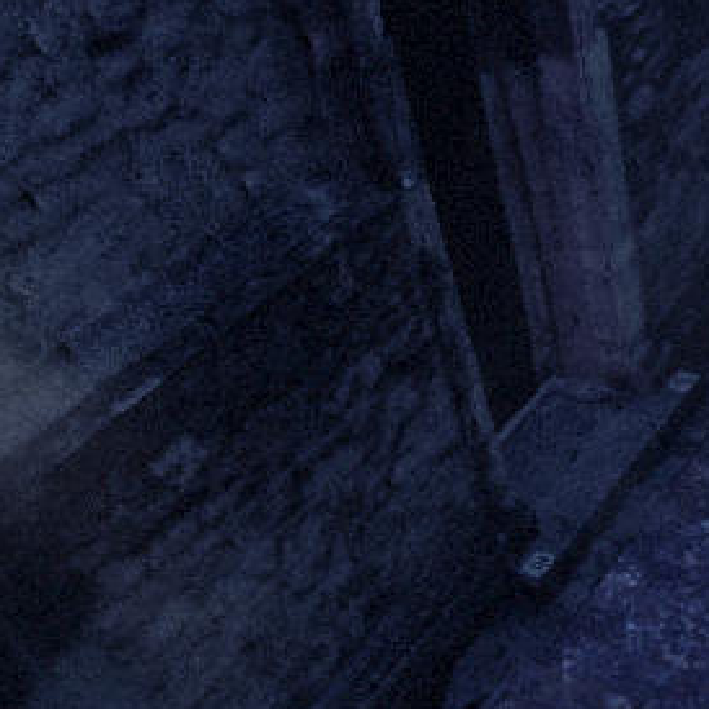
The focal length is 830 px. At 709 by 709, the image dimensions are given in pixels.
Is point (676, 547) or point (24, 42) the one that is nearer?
point (24, 42)

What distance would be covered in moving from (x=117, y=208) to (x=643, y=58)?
129 inches

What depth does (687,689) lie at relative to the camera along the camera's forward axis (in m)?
3.98

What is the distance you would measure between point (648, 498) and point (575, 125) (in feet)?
6.99

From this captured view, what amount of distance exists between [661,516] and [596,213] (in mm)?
1743

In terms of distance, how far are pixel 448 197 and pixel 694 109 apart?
176 centimetres

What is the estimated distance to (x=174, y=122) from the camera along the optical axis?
3044 mm

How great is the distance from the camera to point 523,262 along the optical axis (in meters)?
5.42

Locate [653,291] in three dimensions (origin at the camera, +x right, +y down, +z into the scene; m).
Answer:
(1.81, -0.37, 5.47)

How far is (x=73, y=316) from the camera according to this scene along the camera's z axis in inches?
112

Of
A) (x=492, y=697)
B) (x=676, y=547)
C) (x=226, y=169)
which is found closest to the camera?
(x=226, y=169)

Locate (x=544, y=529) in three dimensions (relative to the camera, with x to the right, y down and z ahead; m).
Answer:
(1.03, 0.99, 4.76)

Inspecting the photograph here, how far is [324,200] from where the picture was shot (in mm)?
3531

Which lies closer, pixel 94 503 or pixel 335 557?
pixel 94 503

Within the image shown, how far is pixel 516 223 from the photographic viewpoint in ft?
17.3

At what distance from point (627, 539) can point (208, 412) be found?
2.79 metres

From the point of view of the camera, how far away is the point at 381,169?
141 inches

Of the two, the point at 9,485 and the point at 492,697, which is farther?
the point at 492,697

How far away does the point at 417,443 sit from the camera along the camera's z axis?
158 inches

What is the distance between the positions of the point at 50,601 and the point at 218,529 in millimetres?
729

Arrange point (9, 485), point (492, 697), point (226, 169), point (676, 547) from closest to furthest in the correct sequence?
point (9, 485)
point (226, 169)
point (492, 697)
point (676, 547)

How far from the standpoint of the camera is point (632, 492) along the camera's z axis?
5057mm

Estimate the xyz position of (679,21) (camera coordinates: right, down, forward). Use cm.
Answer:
(179, -185, 512)
